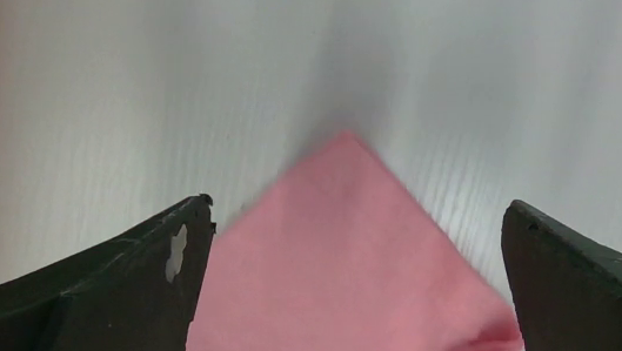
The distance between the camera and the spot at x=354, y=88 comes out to twenty centimetres.
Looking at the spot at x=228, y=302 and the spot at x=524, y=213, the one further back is the spot at x=228, y=302.
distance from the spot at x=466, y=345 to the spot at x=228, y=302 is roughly eleven centimetres
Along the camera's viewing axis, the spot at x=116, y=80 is twenty centimetres out.
